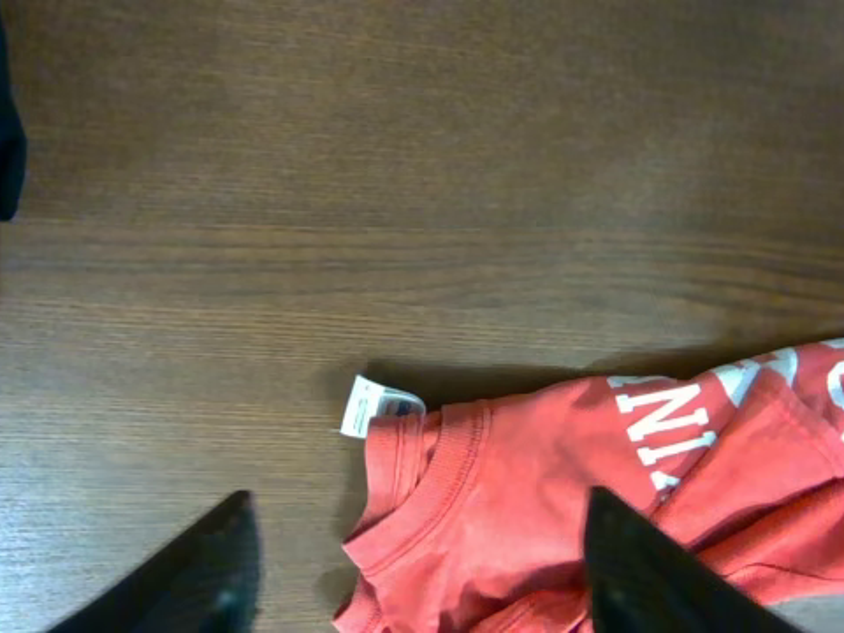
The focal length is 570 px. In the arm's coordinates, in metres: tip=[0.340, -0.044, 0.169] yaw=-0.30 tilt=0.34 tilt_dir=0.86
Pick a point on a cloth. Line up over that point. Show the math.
Cloth: pixel (797, 459)
Where the gripper would land: (369, 335)
Error right in the picture ≈ 0.218 m
Error up in the picture ≈ -0.063 m
Picture right, in the arm's axes = (cos(yaw), sin(yaw)) = (cos(-0.30), sin(-0.30)) = (0.955, -0.296)
Picture up, in the arm's axes = (-sin(yaw), cos(yaw)) = (0.296, 0.955)
Move = error right · picture right + error up · picture up = 0.218 · (0.955, -0.296) + (-0.063) · (0.296, 0.955) = (0.190, -0.125) m
Goal = tip + move = (0.340, -0.044) + (0.190, -0.125) = (0.530, -0.169) m
Length of the move = √(0.190² + (-0.125)²) = 0.227 m
Lined up before moving (within 0.02 m)? 0.227 ≥ 0.02, so no
